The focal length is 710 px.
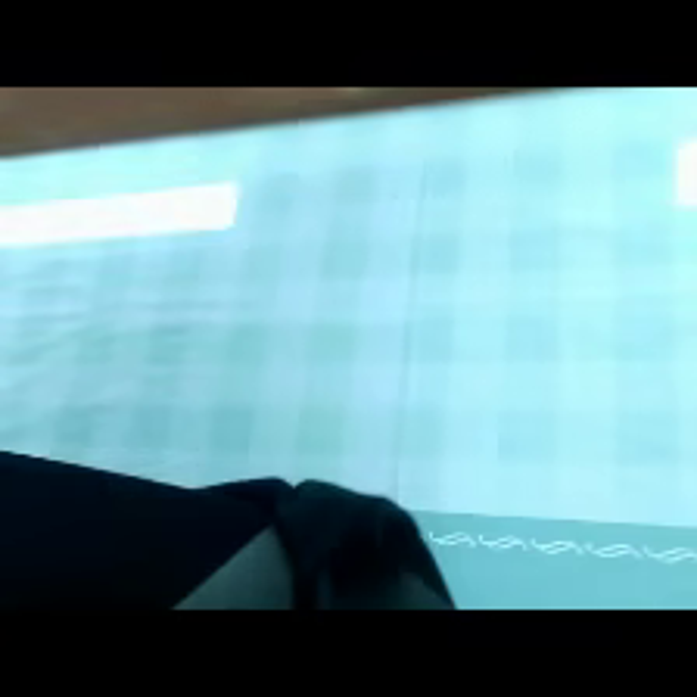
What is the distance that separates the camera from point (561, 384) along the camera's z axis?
543 millimetres

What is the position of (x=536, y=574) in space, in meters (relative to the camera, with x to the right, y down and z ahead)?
(0.164, 0.131, 0.499)

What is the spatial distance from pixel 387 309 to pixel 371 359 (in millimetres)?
46

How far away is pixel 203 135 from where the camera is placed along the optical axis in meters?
0.743

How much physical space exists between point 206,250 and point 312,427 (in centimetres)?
21.7

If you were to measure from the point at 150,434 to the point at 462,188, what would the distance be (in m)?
0.352

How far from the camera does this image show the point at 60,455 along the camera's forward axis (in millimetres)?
667

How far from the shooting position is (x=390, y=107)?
0.677 metres

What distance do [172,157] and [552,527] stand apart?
52.1 cm

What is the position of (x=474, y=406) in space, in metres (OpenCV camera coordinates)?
(0.135, 0.015, 0.559)

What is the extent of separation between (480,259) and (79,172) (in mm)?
455

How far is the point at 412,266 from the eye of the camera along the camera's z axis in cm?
61.5

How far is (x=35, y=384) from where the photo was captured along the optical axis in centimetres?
70.6

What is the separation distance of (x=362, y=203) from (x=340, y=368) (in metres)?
0.160

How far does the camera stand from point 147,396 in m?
0.659

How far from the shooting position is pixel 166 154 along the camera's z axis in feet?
2.467

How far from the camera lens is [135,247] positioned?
0.722 metres

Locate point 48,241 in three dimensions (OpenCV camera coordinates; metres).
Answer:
(-0.272, -0.156, 0.764)
